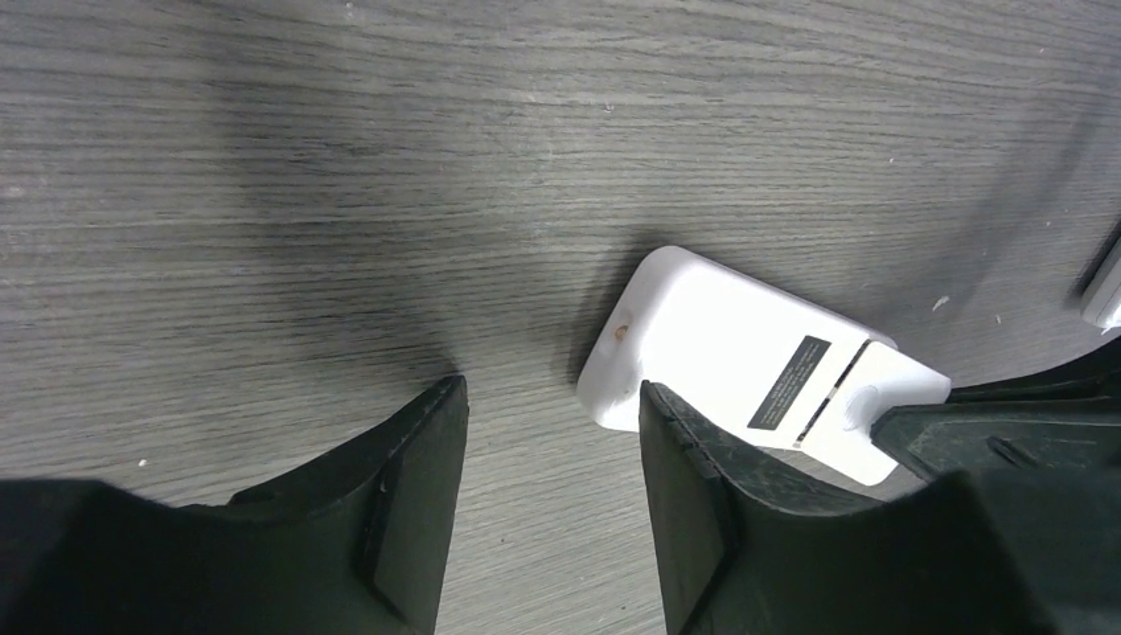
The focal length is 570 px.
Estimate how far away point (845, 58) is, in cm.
15.7
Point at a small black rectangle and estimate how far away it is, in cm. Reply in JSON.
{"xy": [804, 363], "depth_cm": 18.7}
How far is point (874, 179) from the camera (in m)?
0.188
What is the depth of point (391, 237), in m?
0.123
